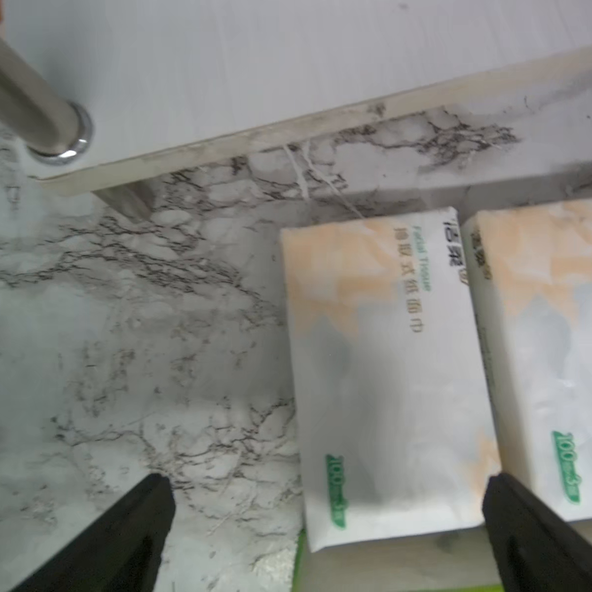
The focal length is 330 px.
> Please check if the fingers are aligned to the outer white pack at <397, 445> within 0.8 inches.
Nope.
> Advance the TCP 1.8 inches along its approach direction: would it remain short of the outer white pack at <397, 445>?
Nope.
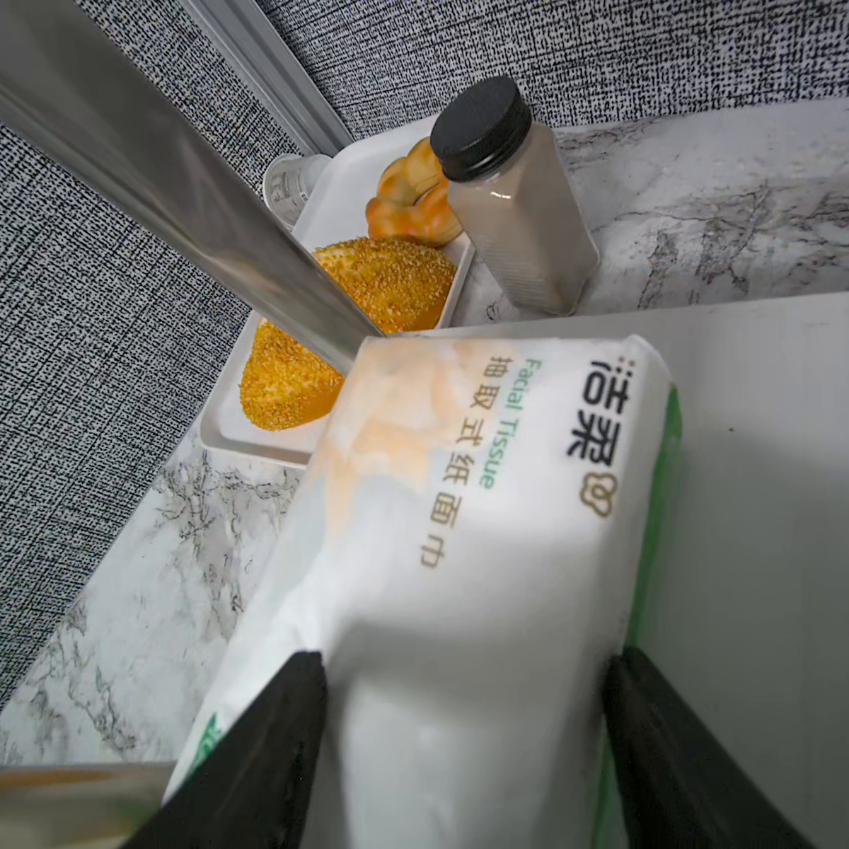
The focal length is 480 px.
> Please check if the fingers are aligned to the outer white pack at <463, 550> within 0.4 inches.
Nope.
> Advance the TCP 2.6 inches along its approach direction: would it remain short of the container at <509, 192>?
Yep.
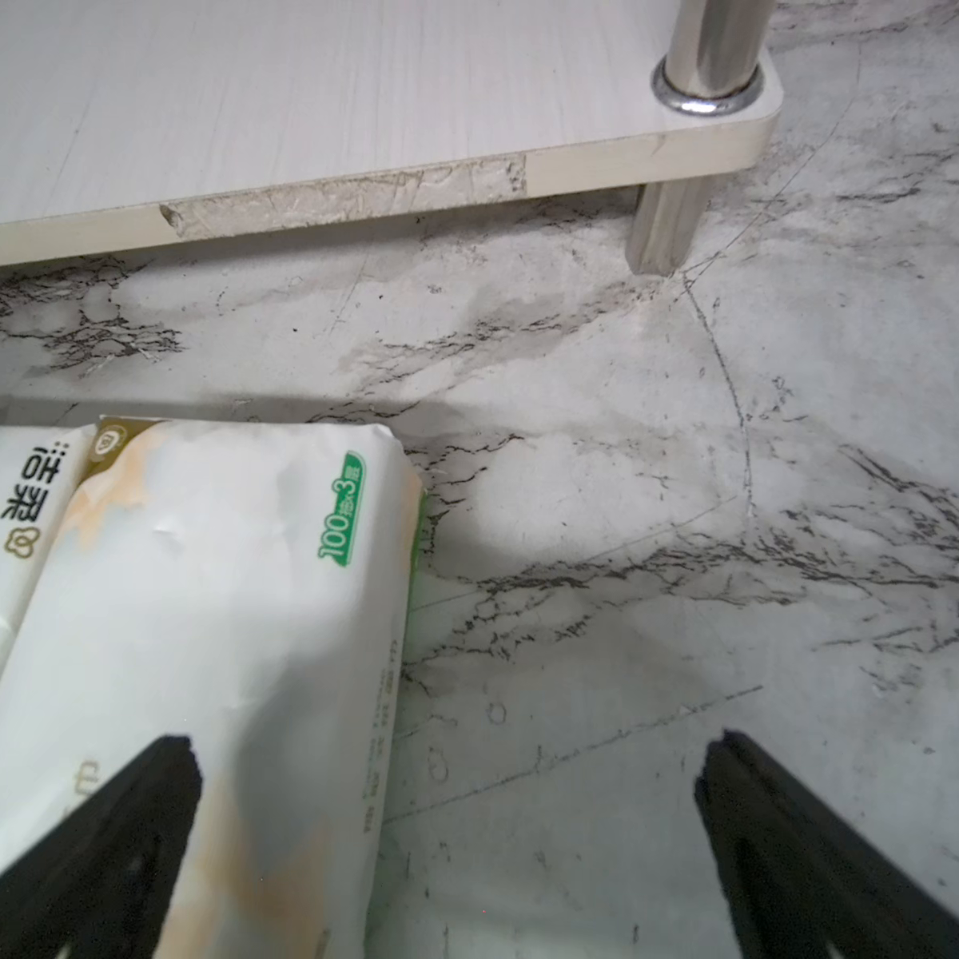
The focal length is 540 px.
> Please check if the fingers are aligned to the outer white pack at <215, 624> within 1 inch.
Nope.
> Advance the TCP 2 inches along its approach direction: would it remain short of the outer white pack at <215, 624>?
Nope.
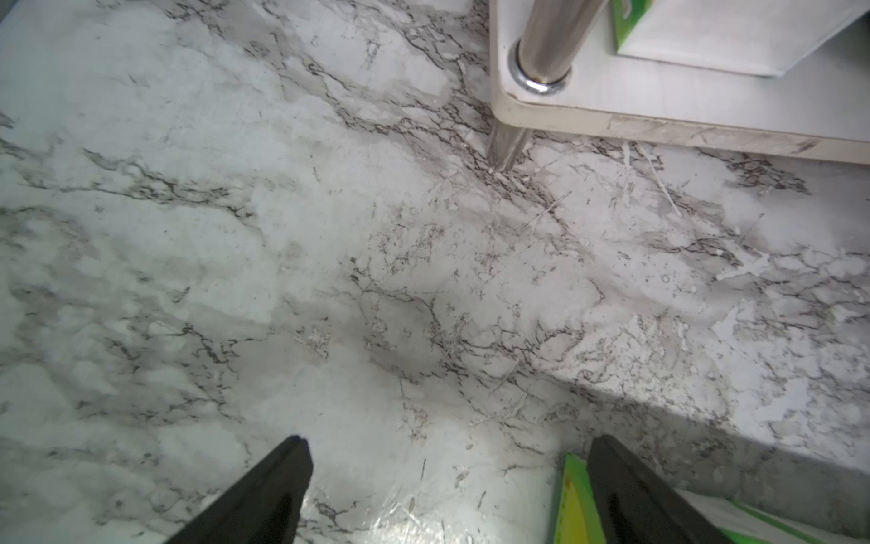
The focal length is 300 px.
> Please check if the fingers are aligned to the chrome leg at <509, 138> within 2 inches.
Nope.
> Advance the TCP 6 inches along its approach direction: would it remain short of the chrome leg at <509, 138>?
Nope.
